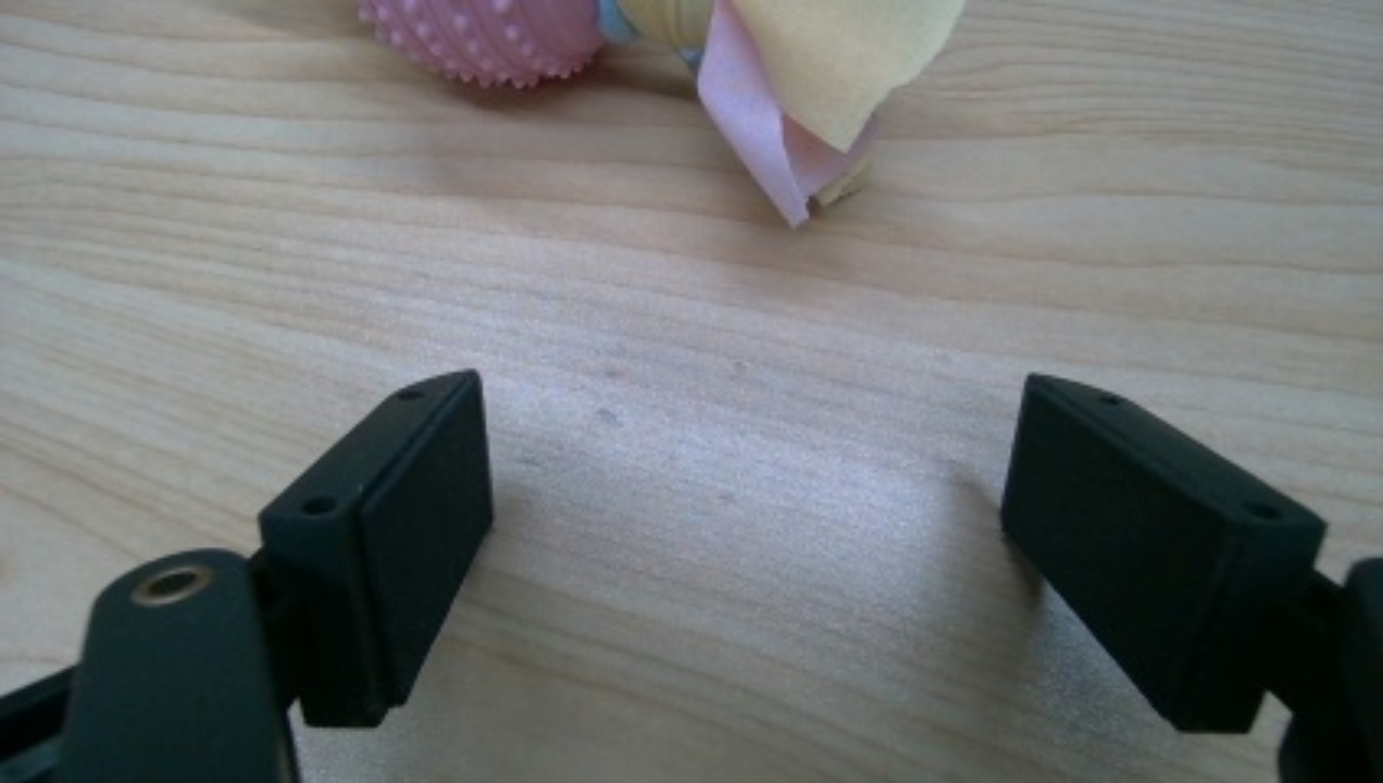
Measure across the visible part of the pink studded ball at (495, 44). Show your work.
True span ≈ 3.7 cm
Endpoints: (393, 44), (601, 44)
Apparent span = 601 - 393 = 208 px
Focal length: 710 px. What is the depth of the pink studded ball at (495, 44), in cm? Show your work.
Depth = focal length · true span / apparent span = 710 · 3.7 / 208 = 12.6 cm
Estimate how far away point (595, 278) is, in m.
0.12
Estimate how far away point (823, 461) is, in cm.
10.6
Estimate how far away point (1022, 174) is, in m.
0.13
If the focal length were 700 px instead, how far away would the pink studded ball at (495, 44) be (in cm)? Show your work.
Depth = focal length · true span / apparent span = 700 · 3.7 / 208 = 12.5 cm
